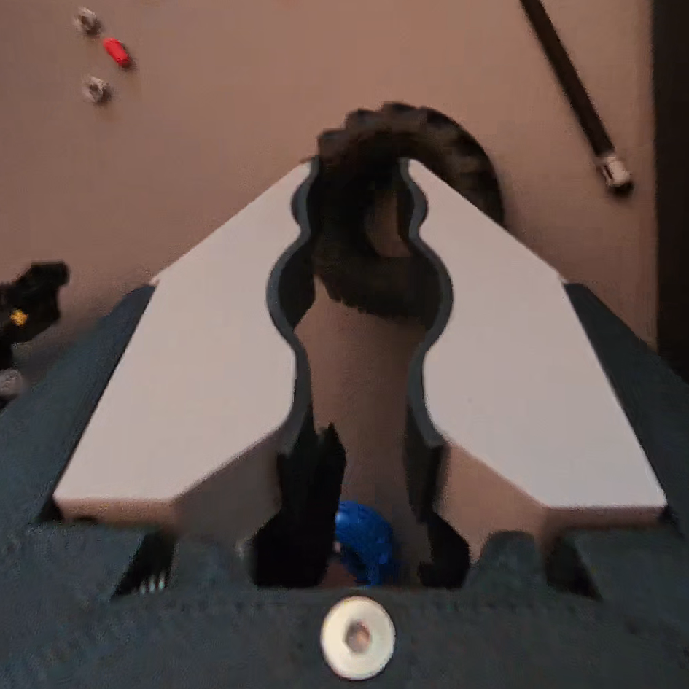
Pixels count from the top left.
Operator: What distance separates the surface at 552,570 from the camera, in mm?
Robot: Approximately 69 millimetres.
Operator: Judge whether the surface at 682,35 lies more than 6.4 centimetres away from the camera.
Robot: Yes.
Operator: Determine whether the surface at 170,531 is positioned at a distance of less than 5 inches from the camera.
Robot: Yes.
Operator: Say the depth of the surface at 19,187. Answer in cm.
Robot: Somewhere near 21.5 centimetres.
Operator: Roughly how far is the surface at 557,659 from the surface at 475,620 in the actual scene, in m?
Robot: Approximately 0.007 metres.
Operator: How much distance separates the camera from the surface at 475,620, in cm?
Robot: 5.6 centimetres from the camera.
